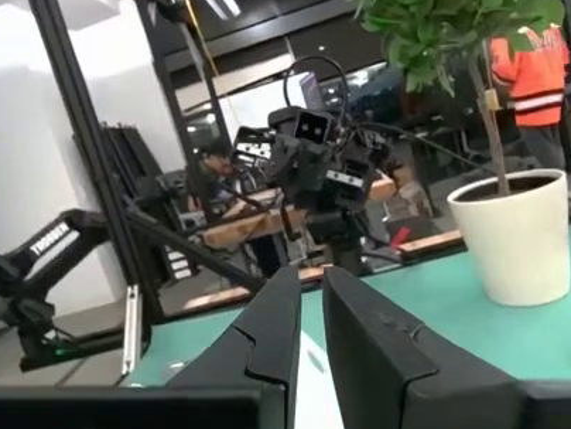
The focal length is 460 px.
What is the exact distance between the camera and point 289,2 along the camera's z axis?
4.607 m

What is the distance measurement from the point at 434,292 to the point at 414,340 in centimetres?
61.6

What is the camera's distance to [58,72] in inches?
29.09

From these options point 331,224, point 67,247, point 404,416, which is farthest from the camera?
point 67,247

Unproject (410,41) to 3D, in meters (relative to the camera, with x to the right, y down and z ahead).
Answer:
(0.142, -0.196, 0.524)

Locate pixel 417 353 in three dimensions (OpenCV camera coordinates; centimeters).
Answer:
(1.9, 2.0, 6.7)

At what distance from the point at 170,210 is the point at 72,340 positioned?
4.566 ft

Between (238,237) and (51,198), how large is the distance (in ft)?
10.044

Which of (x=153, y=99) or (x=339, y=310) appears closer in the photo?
(x=339, y=310)

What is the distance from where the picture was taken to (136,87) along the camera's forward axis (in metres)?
4.339

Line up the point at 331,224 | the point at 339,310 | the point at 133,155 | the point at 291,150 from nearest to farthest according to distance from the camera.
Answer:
the point at 339,310, the point at 291,150, the point at 331,224, the point at 133,155

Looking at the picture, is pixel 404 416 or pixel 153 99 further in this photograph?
pixel 153 99

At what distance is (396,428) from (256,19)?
5041 mm

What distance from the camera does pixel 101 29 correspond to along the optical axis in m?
4.280

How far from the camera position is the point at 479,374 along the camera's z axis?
0.062 meters

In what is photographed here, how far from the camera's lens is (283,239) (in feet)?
6.321

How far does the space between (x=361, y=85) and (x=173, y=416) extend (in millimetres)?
4780

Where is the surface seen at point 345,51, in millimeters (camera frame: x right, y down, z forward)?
(604, -1639, 4649)

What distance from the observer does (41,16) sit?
0.723 metres

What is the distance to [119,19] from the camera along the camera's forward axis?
167.39 inches

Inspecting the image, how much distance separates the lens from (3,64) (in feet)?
13.138

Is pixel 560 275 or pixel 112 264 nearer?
pixel 560 275

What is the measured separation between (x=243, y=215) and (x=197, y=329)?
1218mm
